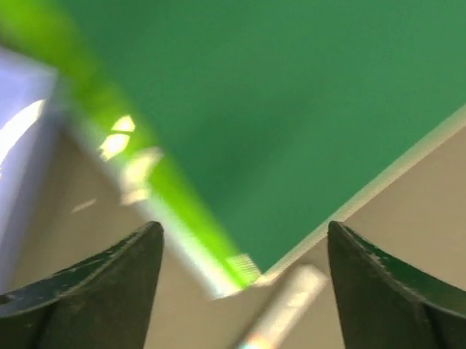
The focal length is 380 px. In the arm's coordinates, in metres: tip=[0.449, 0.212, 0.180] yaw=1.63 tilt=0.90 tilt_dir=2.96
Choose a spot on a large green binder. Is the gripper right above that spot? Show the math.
Large green binder: pixel (285, 68)
Going straight down, the gripper lands at: (195, 205)
Gap right in the picture: about 0.057 m
Gap up in the picture: about 0.094 m
Picture right, in the arm's axes = (cos(yaw), sin(yaw)) = (cos(1.63), sin(1.63)) = (-0.059, 0.998)
Picture up, in the arm's axes = (-sin(yaw), cos(yaw)) = (-0.998, -0.059)
Move = gap right * picture right + gap up * picture up = 0.057 * (-0.059, 0.998) + 0.094 * (-0.998, -0.059) = (-0.097, 0.051) m
New position = tip + move = (0.449, 0.212) + (-0.097, 0.051) = (0.352, 0.263) m
Length of the move = sqrt((-0.097)^2 + 0.051^2) = 0.110 m
Lined up (within 0.02 m)? 0.110 >= 0.02, so no
